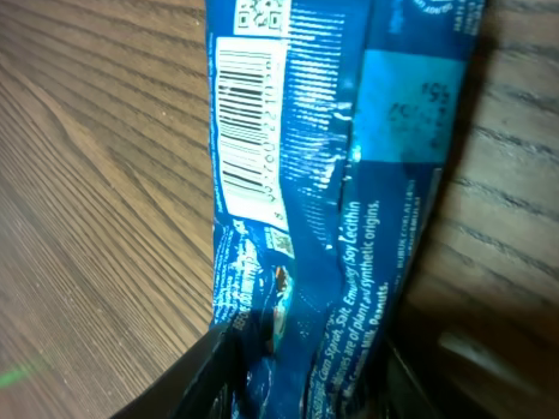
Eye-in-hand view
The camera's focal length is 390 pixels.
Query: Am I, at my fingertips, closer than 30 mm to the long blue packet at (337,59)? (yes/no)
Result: No.
